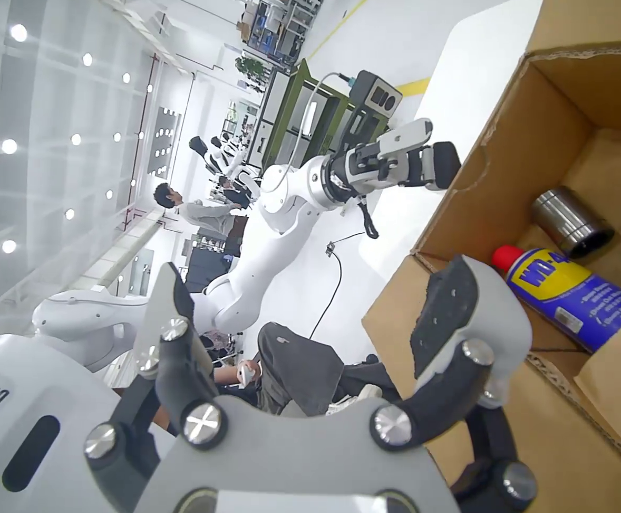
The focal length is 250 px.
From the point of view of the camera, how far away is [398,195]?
0.60 metres

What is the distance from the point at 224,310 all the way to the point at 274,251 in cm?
17.5

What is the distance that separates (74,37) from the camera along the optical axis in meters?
3.76

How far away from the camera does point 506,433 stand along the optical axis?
0.218 feet

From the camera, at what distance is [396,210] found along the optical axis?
23.37 inches

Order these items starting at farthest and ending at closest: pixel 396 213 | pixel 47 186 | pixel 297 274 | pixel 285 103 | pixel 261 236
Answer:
1. pixel 47 186
2. pixel 297 274
3. pixel 285 103
4. pixel 396 213
5. pixel 261 236

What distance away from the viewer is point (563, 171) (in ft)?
0.91

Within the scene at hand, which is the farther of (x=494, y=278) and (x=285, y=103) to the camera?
(x=285, y=103)

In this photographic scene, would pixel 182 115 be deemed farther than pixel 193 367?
Yes

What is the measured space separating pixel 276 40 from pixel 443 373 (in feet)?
21.02

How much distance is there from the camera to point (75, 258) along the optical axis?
5.04m

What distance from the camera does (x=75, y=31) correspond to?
374.1 centimetres

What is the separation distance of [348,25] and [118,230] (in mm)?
6309

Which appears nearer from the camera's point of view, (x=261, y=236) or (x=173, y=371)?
(x=173, y=371)

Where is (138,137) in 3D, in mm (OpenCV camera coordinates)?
(-4124, -2827, 5760)

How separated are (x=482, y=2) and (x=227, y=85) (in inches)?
227.23

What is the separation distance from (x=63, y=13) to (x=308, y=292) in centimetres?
597.3

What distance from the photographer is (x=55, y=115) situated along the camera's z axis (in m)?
3.91

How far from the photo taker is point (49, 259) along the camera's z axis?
4491mm

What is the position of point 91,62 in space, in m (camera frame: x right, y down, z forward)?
(-4.096, -3.637, 4.240)

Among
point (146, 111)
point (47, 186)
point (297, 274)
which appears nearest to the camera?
point (297, 274)

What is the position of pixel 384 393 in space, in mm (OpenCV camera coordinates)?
(227, 431, 786)

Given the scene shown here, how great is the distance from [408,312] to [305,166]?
23.2 centimetres
